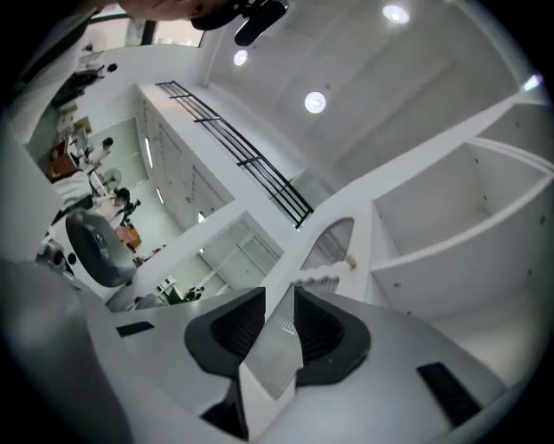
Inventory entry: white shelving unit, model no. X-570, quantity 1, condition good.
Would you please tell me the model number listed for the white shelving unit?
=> The model number listed for the white shelving unit is X-570.
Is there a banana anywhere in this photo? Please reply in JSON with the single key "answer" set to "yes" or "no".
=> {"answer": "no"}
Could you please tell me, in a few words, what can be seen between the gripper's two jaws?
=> A pale, whitish-grey strip
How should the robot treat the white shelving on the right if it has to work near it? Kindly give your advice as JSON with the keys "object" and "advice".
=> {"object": "white shelving", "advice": "Move slowly beside it, keep the gripper clear of its edges, and do not push or pull on it."}
Tell me if the spot at [351, 263] is beyond 0.32 m from the camera. Write 1 for yes and 0 for no.
=> 0
